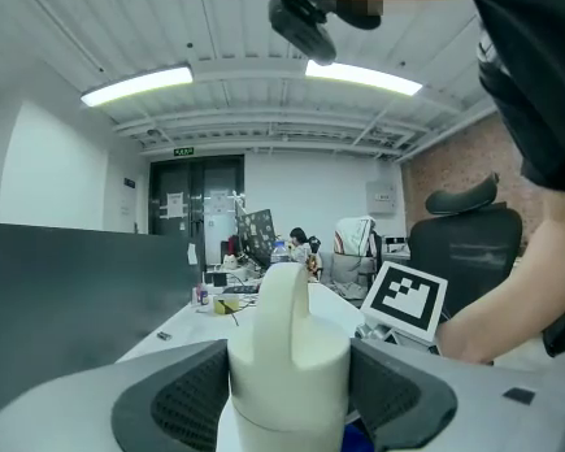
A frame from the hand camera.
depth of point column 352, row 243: 71.3 in.
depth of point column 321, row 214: 139.0 in.
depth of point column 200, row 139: 125.6 in.
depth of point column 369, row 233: 67.4 in.
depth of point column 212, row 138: 126.1 in.
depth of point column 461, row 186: 86.8 in.
